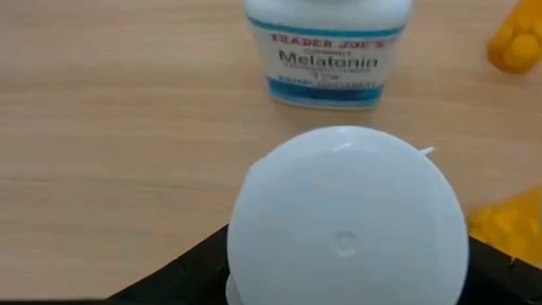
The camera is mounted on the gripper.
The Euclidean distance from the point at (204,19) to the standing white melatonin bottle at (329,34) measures 9.6 centimeters.
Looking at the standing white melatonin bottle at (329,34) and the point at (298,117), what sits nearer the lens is the standing white melatonin bottle at (329,34).
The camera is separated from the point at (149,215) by 15.1 centimeters.
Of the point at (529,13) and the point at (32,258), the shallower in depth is the point at (529,13).
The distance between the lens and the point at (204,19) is 17.8 centimeters.
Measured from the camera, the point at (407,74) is 15.4 centimeters away.
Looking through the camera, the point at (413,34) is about 16.0 centimeters away.
